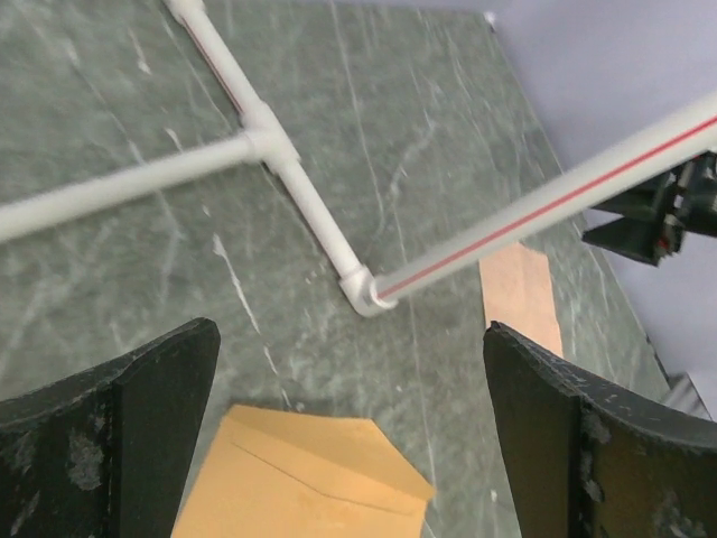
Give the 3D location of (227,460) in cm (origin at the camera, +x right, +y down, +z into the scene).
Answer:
(-10.6, 15.6, 39.4)

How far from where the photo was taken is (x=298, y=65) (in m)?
0.576

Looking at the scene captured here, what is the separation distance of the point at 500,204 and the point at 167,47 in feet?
1.509

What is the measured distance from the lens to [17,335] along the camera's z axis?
352mm

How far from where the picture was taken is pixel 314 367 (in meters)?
0.461

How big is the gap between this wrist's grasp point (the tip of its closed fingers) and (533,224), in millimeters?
207

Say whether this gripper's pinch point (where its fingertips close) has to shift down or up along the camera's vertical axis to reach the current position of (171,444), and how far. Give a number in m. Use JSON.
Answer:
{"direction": "down", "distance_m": 0.023}

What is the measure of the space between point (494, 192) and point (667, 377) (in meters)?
0.442

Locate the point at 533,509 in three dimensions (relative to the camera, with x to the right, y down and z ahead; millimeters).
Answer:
(38, 53, 104)

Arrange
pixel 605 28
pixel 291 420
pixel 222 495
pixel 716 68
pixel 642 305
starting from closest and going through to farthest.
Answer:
pixel 222 495
pixel 291 420
pixel 716 68
pixel 605 28
pixel 642 305

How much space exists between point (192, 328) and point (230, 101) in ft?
1.417

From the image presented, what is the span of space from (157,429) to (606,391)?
9.4 centimetres

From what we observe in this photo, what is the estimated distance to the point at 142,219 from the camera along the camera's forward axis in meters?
0.425

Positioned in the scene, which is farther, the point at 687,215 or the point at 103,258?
the point at 687,215

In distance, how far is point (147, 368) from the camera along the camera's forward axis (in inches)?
4.05

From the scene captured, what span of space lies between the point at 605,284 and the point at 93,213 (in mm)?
712

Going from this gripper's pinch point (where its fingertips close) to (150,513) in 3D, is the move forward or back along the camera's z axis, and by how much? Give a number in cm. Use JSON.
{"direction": "back", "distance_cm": 4.4}

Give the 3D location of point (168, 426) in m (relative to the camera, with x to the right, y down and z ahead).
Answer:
(-0.045, 0.037, 0.114)

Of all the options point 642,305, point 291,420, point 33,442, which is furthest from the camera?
point 642,305

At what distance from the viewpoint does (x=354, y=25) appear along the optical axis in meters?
0.650

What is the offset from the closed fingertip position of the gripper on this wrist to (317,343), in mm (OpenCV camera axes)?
(-36, 54, 322)

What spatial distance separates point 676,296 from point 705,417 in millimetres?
209

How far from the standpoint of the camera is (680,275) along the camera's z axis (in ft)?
2.486

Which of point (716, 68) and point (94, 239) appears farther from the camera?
point (716, 68)

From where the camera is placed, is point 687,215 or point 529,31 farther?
point 529,31

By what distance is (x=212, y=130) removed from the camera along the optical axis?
1.599 feet

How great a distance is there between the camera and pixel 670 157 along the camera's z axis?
0.799 ft
